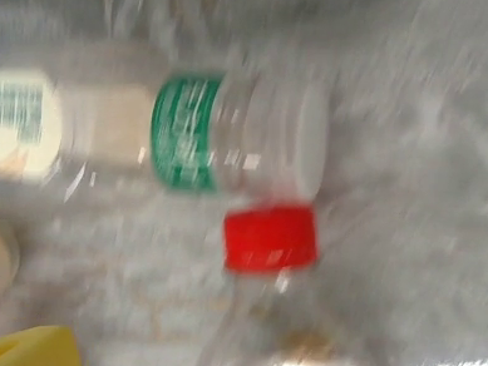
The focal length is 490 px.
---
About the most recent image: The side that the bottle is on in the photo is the left.
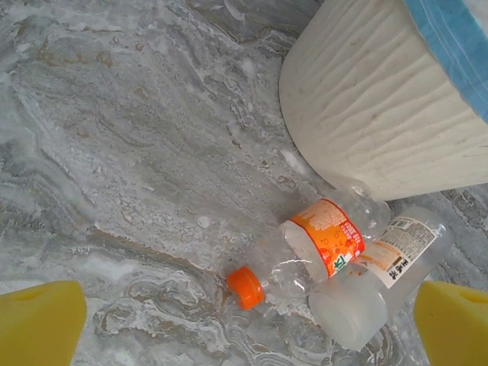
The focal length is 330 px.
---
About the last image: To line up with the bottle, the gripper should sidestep right.
